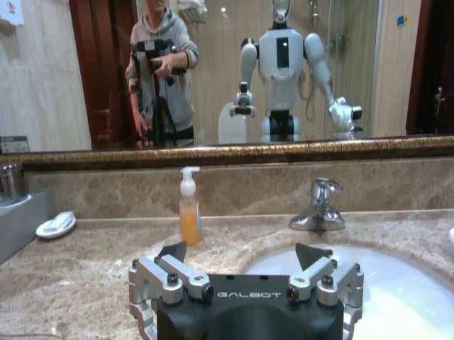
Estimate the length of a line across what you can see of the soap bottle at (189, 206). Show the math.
Actual span ≈ 4.9 cm
Opposite edges: (179, 207), (198, 206)
Apparent span = √((198 - 179)² + (207 - 206)²) = 19 px
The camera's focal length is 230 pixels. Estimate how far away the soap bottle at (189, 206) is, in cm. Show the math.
Depth = focal length × actual span / apparent span = 230 × 4.9 / 19 = 59.3 cm
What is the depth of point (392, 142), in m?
0.655
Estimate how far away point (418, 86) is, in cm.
167.9
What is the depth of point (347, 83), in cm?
274.6
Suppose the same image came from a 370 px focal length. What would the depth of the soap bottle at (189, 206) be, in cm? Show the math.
Depth = focal length × actual span / apparent span = 370 × 4.9 / 19 = 95.4 cm
